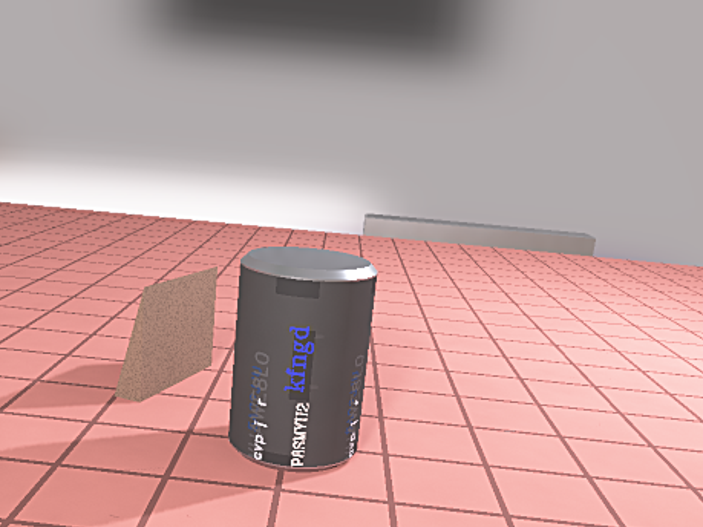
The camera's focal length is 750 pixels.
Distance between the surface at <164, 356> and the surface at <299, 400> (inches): 6
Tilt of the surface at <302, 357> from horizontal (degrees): 90
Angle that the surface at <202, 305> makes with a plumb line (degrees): 0
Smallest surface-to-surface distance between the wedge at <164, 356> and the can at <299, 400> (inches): 3
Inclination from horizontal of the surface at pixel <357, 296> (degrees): 90
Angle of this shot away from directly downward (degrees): 80
